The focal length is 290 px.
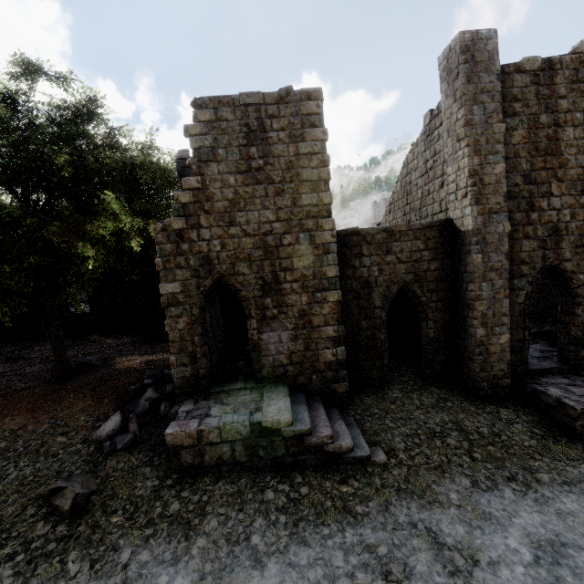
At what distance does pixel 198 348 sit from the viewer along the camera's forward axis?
10008mm

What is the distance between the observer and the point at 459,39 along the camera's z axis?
962 cm

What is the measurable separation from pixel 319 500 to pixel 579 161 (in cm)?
1413

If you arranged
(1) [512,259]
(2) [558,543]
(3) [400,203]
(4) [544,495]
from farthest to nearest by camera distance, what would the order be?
1. (3) [400,203]
2. (1) [512,259]
3. (4) [544,495]
4. (2) [558,543]

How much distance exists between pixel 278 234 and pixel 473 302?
733 centimetres

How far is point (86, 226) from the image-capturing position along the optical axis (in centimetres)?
989

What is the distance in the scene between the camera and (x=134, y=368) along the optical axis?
531 inches

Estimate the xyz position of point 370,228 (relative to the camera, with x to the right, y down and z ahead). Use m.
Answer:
(2.98, -2.42, 11.16)

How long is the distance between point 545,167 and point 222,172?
11389 mm

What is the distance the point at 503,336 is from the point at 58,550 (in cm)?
1390

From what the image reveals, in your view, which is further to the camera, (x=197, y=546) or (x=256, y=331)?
(x=256, y=331)

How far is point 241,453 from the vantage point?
26.4ft

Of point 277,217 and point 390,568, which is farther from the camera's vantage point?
point 277,217

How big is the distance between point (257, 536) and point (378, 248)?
9.49 m

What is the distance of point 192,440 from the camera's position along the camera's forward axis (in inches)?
311

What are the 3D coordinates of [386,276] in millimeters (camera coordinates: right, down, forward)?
(3689, -624, 11406)

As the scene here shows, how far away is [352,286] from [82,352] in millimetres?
16096

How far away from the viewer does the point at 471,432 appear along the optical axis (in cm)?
930

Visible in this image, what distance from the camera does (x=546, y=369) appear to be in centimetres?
1116

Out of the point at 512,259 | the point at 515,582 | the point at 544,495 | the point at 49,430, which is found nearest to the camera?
the point at 515,582

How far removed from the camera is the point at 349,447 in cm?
819

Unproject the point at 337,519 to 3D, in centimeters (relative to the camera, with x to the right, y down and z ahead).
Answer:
(105, 527, 676)
